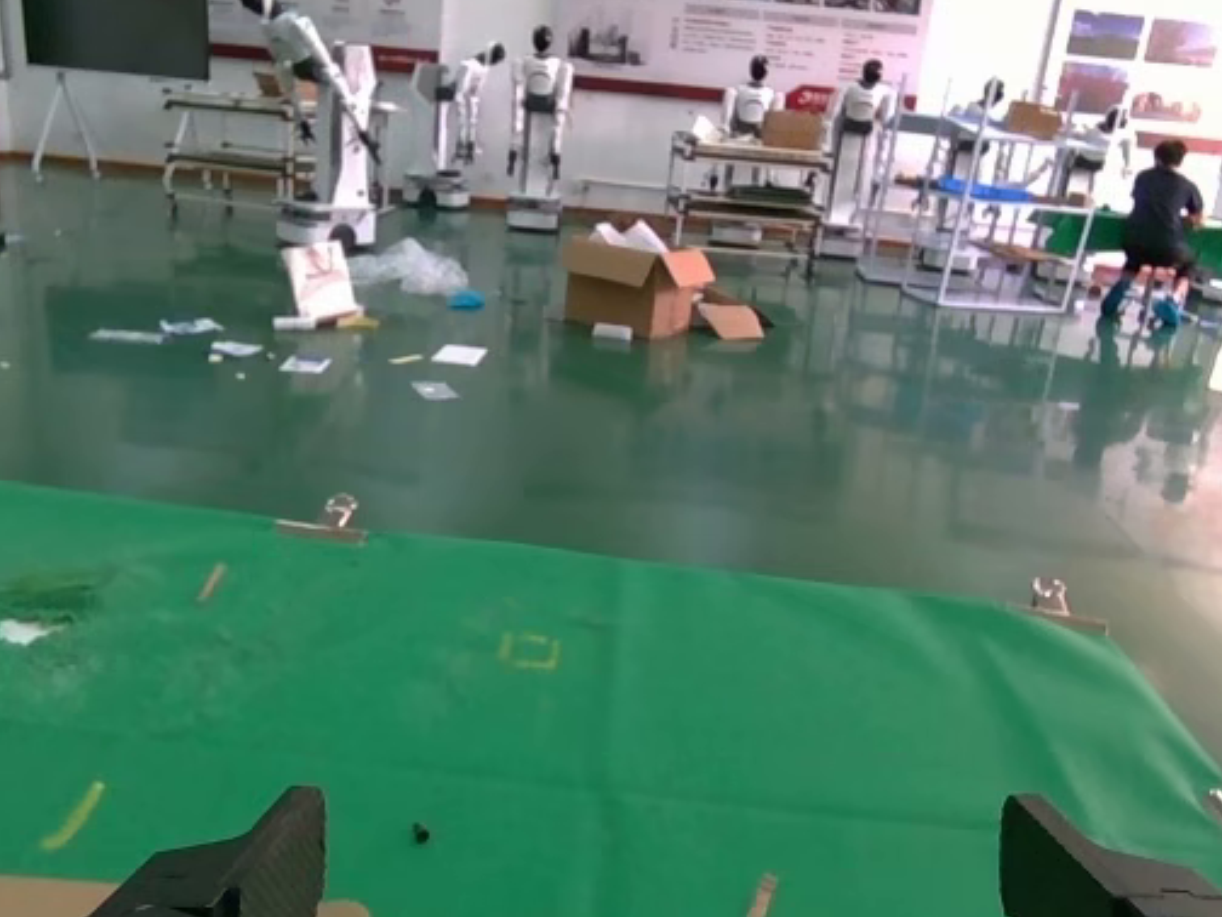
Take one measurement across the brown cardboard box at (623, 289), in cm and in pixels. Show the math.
Actual span ≈ 57.7 cm
Edge pixels: (567, 283), (692, 297)
Span in the image = √((692 - 567)² + (297 - 283)²) = 126 px
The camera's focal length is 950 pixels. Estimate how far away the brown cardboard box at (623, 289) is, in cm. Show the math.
Depth = focal length · actual span / span in the image = 950 · 57.7 / 126 = 435.0 cm
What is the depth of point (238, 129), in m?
6.704
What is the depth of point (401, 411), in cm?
336.5
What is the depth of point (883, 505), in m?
3.178
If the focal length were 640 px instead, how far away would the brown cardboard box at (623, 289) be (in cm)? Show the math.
Depth = focal length · actual span / span in the image = 640 · 57.7 / 126 = 293.1 cm
